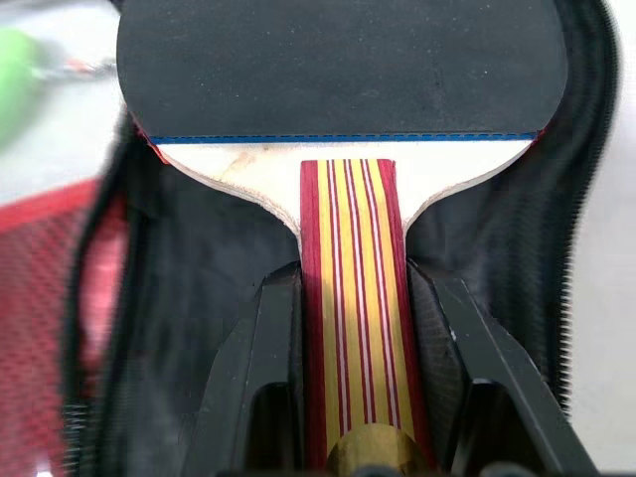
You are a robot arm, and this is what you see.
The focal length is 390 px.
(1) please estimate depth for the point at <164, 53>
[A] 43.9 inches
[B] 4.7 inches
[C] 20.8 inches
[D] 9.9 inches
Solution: B
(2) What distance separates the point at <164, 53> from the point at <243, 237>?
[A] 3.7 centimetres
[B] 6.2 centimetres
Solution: B
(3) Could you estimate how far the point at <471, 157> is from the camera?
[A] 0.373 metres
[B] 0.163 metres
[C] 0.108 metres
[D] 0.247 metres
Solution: C
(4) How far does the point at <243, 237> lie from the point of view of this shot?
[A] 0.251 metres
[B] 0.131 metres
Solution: B
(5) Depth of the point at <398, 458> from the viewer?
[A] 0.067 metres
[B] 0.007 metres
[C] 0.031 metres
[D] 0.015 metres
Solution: A
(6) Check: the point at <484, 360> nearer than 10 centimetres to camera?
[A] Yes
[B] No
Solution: A
